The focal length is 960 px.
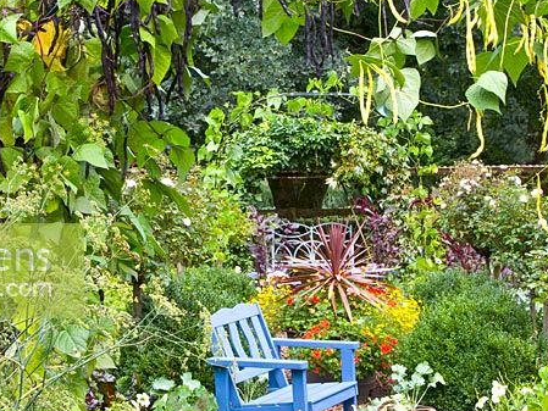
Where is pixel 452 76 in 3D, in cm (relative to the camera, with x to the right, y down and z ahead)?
(239, -173, 1290)

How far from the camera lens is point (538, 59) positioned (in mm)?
2276

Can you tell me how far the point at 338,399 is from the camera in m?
4.80

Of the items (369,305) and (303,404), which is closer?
(303,404)

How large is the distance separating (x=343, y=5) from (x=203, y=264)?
15.2 feet

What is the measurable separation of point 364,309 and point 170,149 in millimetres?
3482

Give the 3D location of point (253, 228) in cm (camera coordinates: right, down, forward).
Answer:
(-17, 20, 813)

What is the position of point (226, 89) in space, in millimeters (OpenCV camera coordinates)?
(-559, -1363, 11337)

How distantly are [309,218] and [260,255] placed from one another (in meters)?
0.96

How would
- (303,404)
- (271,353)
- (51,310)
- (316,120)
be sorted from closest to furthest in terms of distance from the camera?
1. (51,310)
2. (303,404)
3. (271,353)
4. (316,120)

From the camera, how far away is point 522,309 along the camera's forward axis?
566 cm

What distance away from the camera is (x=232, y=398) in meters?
4.57

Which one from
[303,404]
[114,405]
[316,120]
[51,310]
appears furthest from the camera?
[316,120]

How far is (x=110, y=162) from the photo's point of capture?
266cm

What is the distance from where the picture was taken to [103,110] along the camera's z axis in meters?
2.63

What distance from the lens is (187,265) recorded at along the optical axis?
6.53 m

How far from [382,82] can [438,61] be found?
11.0 m

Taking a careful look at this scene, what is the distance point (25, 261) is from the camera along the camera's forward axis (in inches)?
89.1

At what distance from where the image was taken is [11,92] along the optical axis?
239 cm

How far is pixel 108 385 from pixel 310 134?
18.3 ft

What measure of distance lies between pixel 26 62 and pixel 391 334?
4.00 metres

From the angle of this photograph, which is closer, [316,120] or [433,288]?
[433,288]

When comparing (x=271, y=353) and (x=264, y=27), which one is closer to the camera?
(x=264, y=27)
